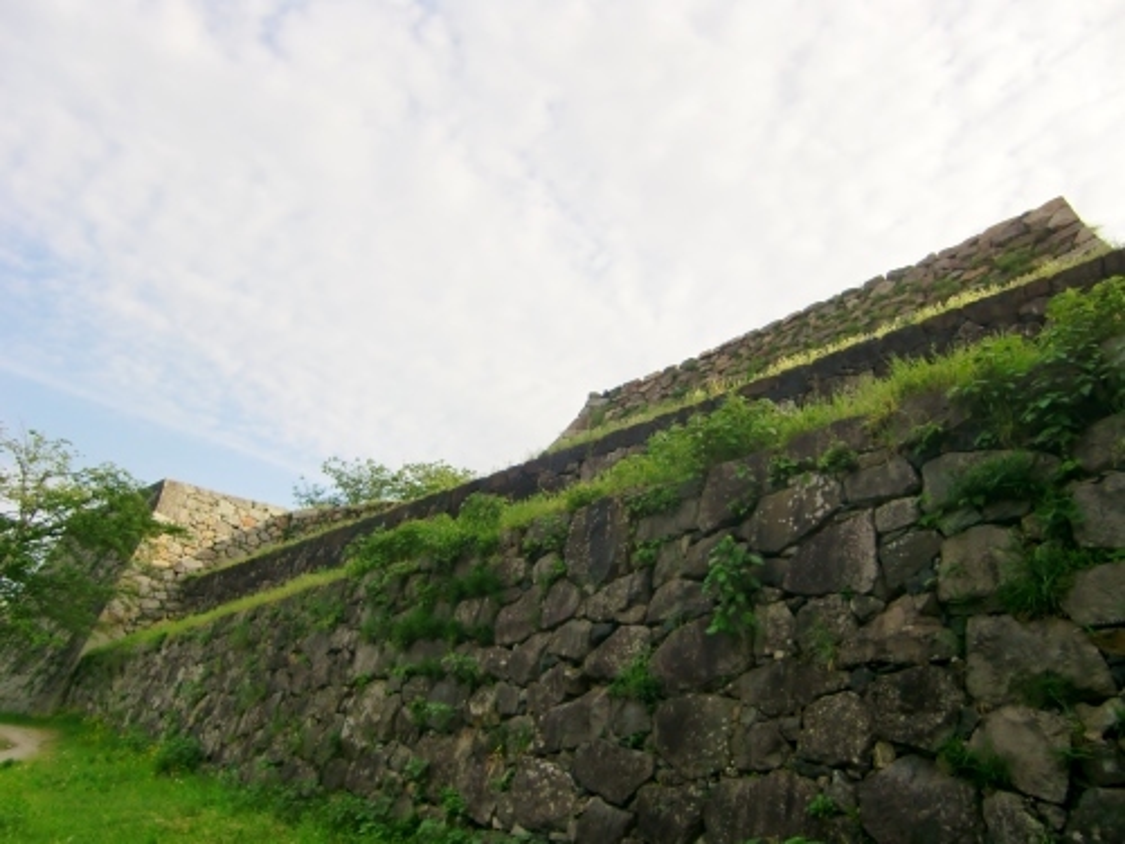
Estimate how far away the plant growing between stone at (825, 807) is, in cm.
416.0
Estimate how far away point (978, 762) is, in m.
3.727
